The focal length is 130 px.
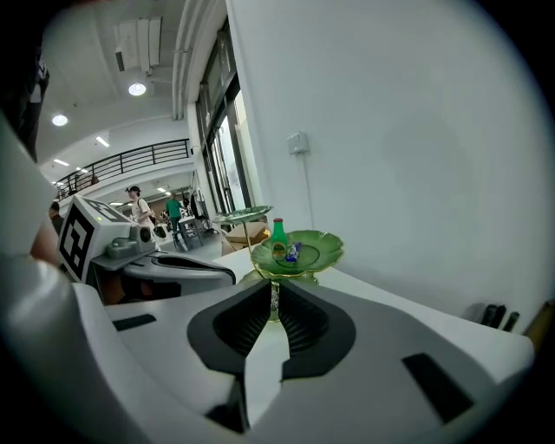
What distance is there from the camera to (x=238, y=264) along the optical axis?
0.616 m

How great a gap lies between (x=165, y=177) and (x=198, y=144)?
182.3 cm

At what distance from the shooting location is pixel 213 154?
2.782 meters

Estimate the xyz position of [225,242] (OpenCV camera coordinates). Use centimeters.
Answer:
(-43.2, 21.2, 107.9)

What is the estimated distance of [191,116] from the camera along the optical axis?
3236 millimetres

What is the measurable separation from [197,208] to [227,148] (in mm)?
2599

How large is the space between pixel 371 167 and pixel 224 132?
93.57 inches

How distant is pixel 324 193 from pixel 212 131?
2877mm

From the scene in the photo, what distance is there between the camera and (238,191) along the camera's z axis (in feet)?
6.736

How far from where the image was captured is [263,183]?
0.823m

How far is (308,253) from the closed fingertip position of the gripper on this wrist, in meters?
0.208

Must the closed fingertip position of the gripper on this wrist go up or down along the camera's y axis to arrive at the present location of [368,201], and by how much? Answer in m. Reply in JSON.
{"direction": "up", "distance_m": 0.108}

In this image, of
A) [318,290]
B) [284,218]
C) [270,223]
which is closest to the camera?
[318,290]

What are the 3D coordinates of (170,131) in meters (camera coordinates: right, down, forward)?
(-3.891, -3.221, 3.548)

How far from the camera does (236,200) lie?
2.284 meters

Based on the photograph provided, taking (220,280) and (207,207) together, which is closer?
(220,280)

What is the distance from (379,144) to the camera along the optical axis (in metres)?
0.299

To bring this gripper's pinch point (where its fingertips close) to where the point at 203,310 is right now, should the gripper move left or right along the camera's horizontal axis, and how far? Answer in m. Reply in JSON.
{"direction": "left", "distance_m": 0.029}

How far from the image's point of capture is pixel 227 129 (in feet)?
5.884

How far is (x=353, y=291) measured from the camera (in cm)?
31.4

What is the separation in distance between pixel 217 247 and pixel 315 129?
3.184 meters

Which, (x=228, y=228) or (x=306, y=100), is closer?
(x=306, y=100)

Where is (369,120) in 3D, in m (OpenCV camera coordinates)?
(0.289, -0.296, 0.292)

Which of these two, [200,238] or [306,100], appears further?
[200,238]

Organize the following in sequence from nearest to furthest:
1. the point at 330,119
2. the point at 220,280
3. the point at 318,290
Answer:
1. the point at 318,290
2. the point at 220,280
3. the point at 330,119

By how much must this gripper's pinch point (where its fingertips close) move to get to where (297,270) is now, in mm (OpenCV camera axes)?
(48, 42, 119)

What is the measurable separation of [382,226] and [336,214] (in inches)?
7.23
